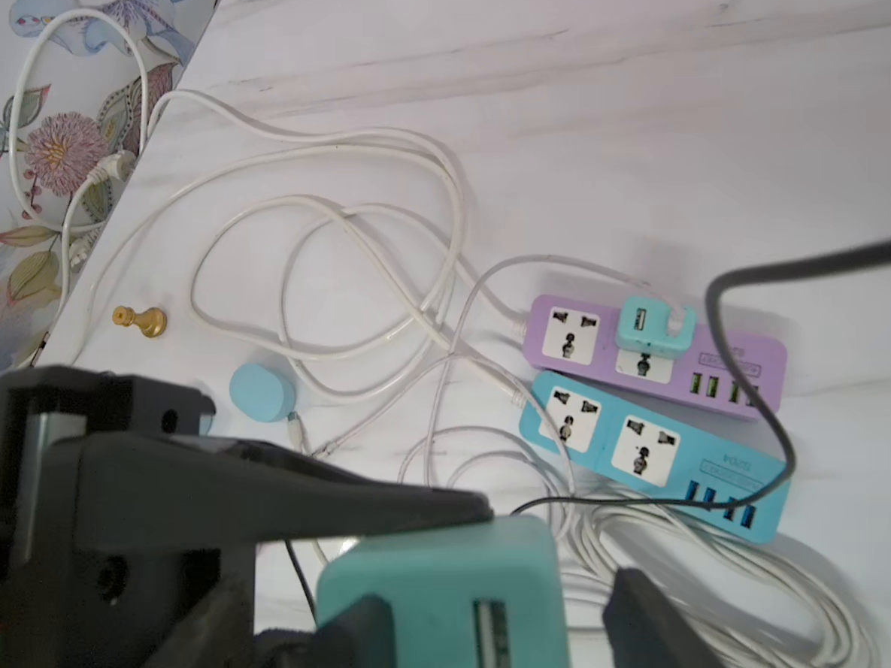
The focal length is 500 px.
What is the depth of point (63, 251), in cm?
59.2
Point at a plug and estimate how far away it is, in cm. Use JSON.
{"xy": [651, 332], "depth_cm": 29.7}
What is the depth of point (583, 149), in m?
0.405
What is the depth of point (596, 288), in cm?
38.1
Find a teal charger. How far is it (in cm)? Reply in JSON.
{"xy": [470, 589], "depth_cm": 9.4}
